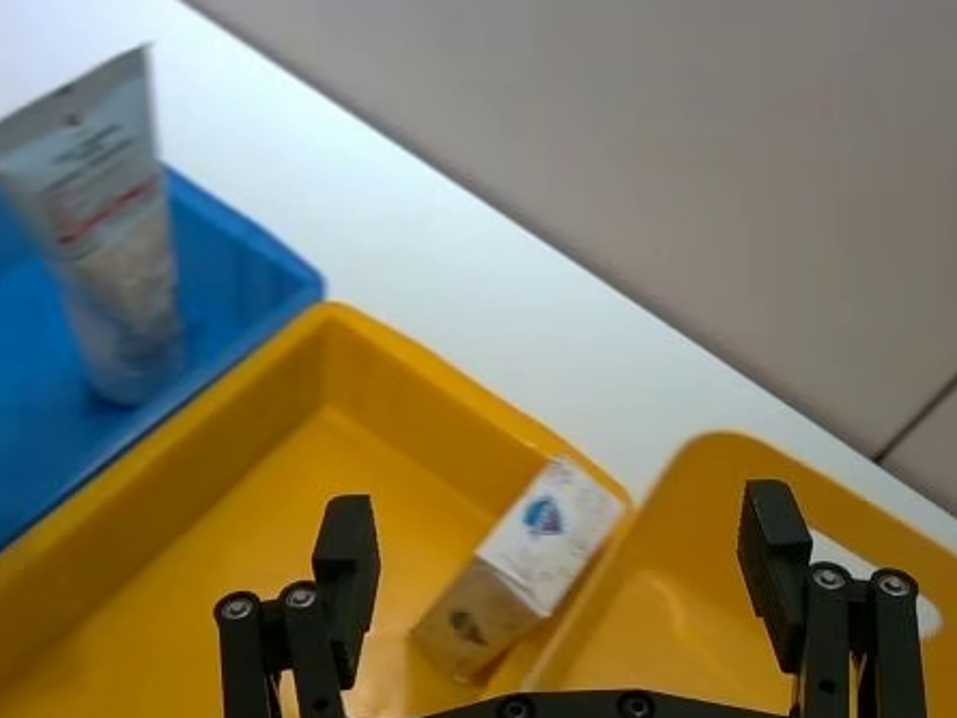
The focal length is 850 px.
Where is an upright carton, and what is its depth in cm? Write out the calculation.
Position in the image: (517, 575)
Endpoints: (482, 542), (559, 604)
Apparent size = √((559 - 482)² + (604 - 542)²) = 99 px
Actual size ≈ 3.5 cm
Distance = focal length · actual size / apparent size = 850 · 3.5 / 99 = 30.1 cm
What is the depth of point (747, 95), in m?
0.43
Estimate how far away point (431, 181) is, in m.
0.57
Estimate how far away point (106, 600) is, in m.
0.35
